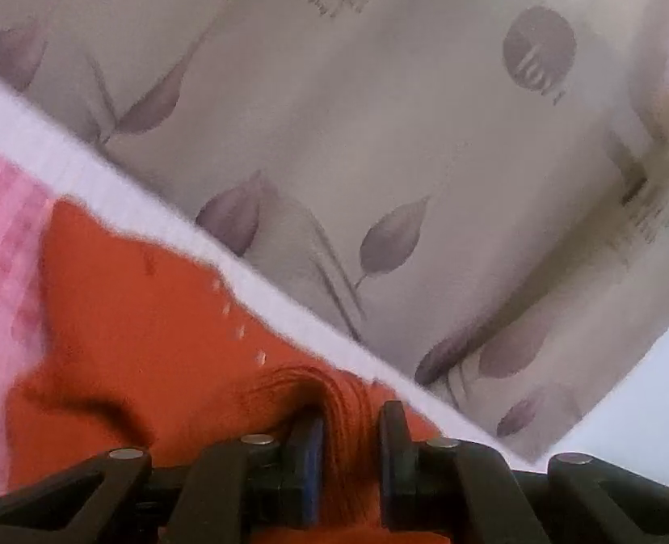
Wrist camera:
depth at the spot at [266, 184]:
53.0 centimetres
depth at the leaf-print curtain at pixel [450, 98]:
51.9 centimetres
depth at the spot at [609, 170]:
58.0 centimetres
depth at the spot at [264, 495]:
9.3 centimetres
depth at the spot at [62, 88]:
45.5 centimetres
depth at the spot at [510, 316]:
63.0 centimetres
the spot at [229, 207] depth from viewpoint:
53.3 centimetres
